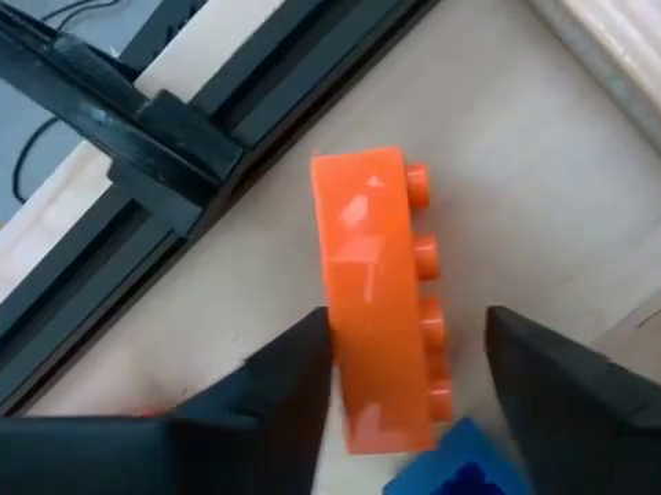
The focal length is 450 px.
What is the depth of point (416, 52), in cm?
12.0
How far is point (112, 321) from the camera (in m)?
0.138
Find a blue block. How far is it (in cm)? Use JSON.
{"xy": [453, 465], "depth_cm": 11.9}
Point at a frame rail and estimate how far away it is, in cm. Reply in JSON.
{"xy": [77, 263], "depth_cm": 11.8}
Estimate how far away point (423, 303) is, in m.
0.098
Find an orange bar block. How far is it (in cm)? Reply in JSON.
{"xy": [371, 297], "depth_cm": 9.4}
